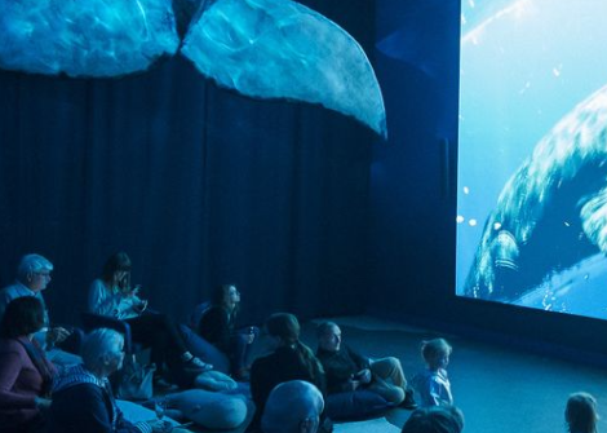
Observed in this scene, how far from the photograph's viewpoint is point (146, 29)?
15.0 feet

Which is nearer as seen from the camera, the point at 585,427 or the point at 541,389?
the point at 585,427

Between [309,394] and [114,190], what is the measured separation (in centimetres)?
632

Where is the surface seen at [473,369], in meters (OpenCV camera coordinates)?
(1.54, 1.39, 6.95)

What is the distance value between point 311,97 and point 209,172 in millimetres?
4580

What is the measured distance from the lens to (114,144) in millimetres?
8424

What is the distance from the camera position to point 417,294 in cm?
925

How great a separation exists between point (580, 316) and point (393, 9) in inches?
186

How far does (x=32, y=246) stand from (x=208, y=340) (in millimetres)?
2534

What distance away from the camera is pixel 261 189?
9.31m

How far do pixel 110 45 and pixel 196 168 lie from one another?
4295 millimetres

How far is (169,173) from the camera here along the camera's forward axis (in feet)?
28.8

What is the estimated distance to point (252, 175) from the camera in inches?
364

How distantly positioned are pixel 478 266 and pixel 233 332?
10.0 ft

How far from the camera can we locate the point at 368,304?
33.0 feet

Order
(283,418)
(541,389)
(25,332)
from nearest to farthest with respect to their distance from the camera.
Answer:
(283,418)
(25,332)
(541,389)

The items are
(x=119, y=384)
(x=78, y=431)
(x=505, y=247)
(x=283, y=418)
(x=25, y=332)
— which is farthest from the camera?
(x=505, y=247)

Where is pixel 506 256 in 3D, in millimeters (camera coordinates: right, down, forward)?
(2095, 421, 7820)

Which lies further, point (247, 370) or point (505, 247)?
point (505, 247)

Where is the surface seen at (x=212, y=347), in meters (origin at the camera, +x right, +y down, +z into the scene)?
(-0.67, 0.99, 6.23)

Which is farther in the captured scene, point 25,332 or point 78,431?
point 25,332

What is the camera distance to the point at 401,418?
17.8 feet

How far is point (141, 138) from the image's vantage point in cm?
857
